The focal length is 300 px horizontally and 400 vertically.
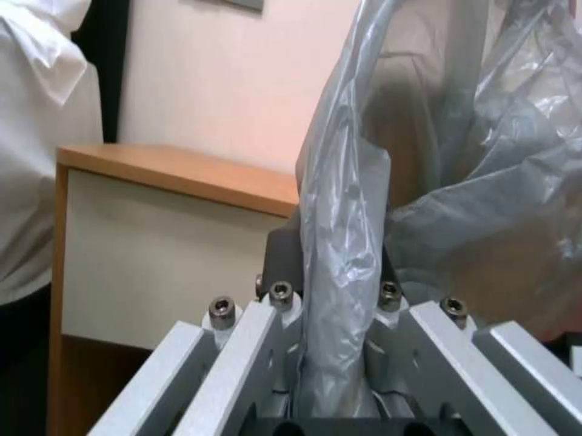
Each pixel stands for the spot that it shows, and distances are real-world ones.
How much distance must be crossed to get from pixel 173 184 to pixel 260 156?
1.191 feet

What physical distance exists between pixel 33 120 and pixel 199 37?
34.3cm

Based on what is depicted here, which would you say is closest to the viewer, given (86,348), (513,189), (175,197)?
(513,189)

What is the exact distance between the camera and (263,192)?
333 mm

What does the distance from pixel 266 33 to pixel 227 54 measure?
0.290ft

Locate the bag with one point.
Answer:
(343, 242)

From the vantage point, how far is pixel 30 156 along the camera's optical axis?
0.348m

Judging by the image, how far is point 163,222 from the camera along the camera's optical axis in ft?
1.051

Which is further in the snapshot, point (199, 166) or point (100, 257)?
point (199, 166)

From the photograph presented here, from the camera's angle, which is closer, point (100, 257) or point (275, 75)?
point (100, 257)

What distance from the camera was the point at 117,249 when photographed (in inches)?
12.67

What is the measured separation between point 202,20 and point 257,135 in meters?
0.206

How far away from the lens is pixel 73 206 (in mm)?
313

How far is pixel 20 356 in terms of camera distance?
37.2 cm

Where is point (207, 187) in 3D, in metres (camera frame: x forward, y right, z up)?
(0.305, -0.086, 0.024)

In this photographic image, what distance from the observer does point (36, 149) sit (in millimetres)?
359

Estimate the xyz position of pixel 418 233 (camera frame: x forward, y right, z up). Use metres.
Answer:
(0.142, 0.061, -0.005)

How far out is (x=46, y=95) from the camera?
1.221ft
